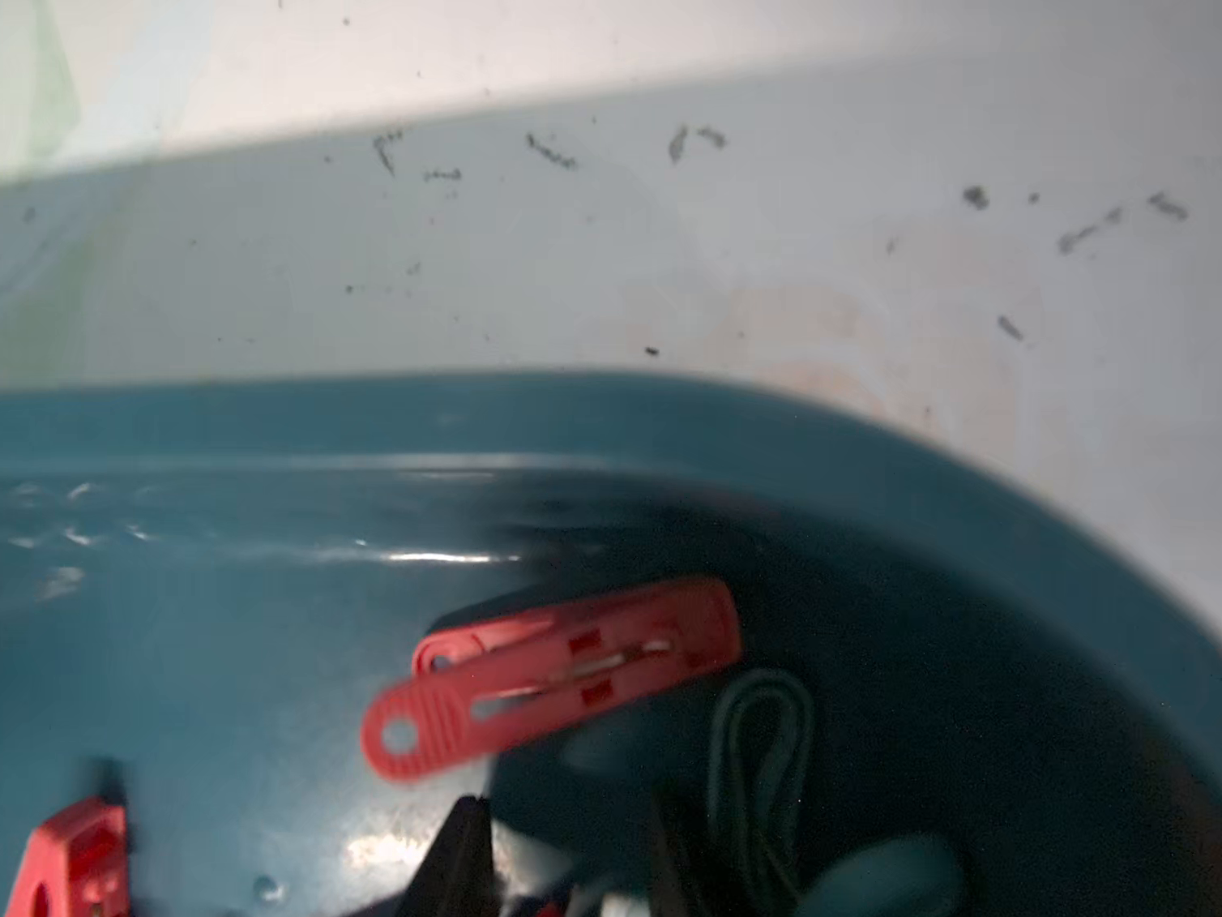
[request] Along its longest axis, how long is the red clip @ x=556, y=663? In inches, please.
[reply] 3 inches
